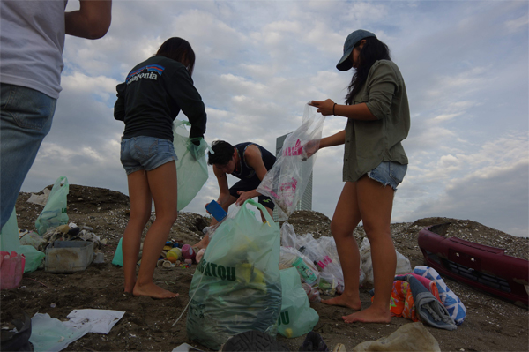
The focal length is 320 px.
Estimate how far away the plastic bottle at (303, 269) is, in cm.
235.0
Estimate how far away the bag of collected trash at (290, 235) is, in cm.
334.6
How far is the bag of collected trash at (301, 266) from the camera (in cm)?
236.9
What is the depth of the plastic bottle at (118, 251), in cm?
293.0
